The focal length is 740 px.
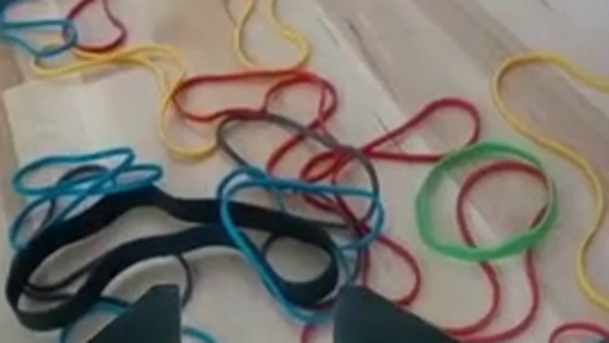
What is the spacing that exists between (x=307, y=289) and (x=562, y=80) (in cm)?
16.3

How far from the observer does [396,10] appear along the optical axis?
399mm

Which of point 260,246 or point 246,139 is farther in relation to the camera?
point 246,139

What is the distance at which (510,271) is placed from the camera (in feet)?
0.968

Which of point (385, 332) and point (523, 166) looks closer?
point (385, 332)

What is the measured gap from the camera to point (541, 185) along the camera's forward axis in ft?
1.053

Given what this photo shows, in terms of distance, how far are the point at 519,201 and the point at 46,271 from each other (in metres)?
0.200

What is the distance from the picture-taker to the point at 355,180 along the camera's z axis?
32.8 cm

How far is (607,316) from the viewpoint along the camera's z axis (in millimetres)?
281

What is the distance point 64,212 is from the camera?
1.049ft

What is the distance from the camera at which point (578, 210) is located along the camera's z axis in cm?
31.2

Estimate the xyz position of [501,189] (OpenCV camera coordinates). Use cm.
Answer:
(7.9, 0.8, 32.0)

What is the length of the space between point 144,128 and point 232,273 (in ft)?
0.321

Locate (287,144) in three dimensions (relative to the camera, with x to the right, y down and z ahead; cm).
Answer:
(-0.9, -1.2, 34.1)

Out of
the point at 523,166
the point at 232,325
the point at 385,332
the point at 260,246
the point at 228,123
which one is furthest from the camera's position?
the point at 228,123

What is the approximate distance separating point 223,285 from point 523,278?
115 millimetres

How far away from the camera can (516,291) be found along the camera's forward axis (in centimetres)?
28.9
